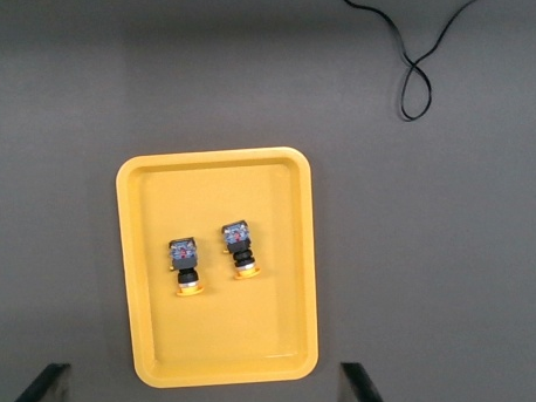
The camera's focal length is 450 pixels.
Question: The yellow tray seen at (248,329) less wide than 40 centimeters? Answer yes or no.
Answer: yes

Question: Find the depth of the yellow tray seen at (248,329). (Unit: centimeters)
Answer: 67.6

